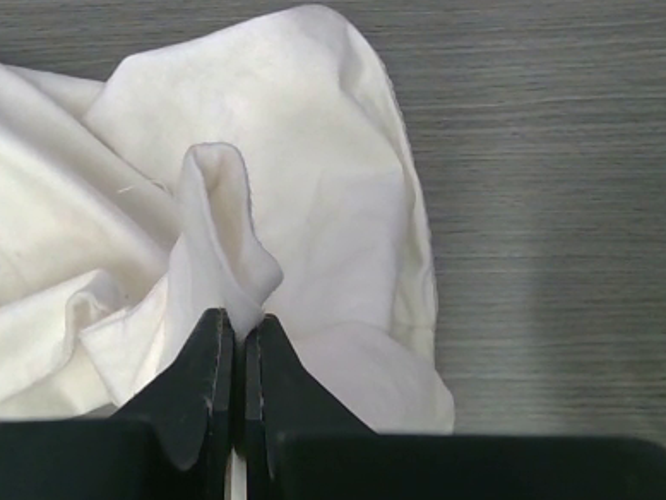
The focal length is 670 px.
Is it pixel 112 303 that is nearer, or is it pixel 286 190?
pixel 112 303

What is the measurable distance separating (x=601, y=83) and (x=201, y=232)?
22.8cm

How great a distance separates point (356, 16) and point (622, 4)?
11.5 centimetres

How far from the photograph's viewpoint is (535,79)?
0.995 feet

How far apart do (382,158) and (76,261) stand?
126mm

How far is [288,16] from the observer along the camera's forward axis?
25.8cm

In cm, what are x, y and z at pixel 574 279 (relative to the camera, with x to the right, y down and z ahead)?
(10.1, 1.3, 29.7)

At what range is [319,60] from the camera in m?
0.258

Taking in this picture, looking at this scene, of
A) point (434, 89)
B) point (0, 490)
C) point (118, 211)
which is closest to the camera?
point (0, 490)

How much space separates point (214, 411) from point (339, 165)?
0.185 metres

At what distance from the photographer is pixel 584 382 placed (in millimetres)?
294

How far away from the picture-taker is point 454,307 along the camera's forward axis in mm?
296

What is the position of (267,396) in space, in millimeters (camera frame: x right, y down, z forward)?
(-9, 20, 94)

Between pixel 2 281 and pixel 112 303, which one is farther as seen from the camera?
pixel 2 281

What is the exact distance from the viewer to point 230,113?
0.881 feet

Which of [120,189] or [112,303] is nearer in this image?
[112,303]

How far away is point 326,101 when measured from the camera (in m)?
0.261

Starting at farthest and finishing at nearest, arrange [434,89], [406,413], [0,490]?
[434,89], [406,413], [0,490]

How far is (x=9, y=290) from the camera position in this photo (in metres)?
0.262

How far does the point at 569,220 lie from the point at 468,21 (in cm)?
9.8

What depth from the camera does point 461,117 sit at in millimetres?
302

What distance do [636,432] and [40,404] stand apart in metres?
0.248

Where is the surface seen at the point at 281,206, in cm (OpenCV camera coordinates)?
(-2.1, -1.7, 26.5)
